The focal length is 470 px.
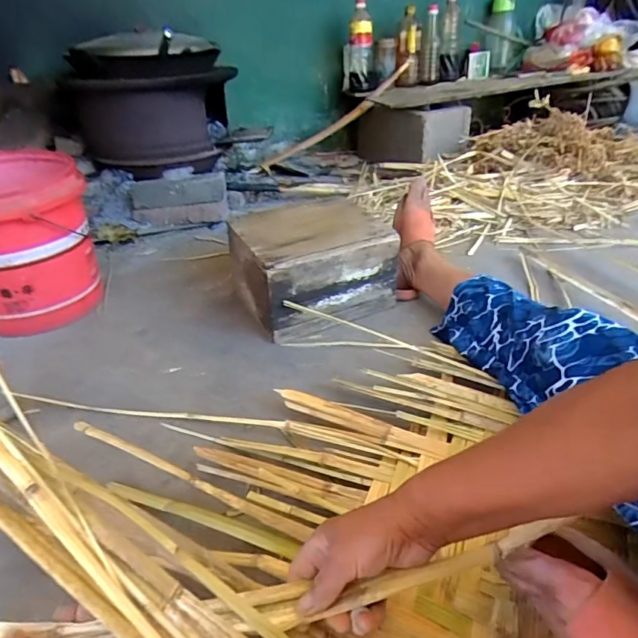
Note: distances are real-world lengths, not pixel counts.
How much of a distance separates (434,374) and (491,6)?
172.8 cm

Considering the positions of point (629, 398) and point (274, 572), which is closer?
point (629, 398)

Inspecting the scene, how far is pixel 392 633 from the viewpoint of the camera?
40.2 cm

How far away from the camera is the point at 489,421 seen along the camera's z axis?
2.055 feet

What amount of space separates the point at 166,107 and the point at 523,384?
3.609 feet

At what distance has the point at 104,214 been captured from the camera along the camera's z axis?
1.328 m

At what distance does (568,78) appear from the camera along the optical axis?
5.496 ft

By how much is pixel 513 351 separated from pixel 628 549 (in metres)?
0.265

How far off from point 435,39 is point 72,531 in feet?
5.996

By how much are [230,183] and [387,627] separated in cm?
127.9

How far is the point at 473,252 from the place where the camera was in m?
1.146

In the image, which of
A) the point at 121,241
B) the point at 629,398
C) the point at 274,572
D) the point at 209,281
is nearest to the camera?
the point at 629,398

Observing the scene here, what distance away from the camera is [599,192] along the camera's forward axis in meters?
1.330

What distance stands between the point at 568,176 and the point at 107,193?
1316 mm

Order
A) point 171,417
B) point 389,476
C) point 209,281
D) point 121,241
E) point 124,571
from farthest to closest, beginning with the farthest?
1. point 121,241
2. point 209,281
3. point 171,417
4. point 389,476
5. point 124,571

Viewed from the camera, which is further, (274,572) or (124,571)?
(274,572)

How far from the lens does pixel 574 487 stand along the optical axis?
0.321 metres

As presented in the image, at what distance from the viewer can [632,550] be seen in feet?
1.545

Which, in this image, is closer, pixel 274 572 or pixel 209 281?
pixel 274 572

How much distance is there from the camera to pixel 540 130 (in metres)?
1.516

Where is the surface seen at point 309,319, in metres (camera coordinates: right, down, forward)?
(-0.017, 0.001, 0.839)

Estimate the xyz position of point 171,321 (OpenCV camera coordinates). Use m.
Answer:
(-0.286, 0.006, 0.917)

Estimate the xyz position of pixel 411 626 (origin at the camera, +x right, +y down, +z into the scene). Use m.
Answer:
(0.081, 0.268, 0.410)
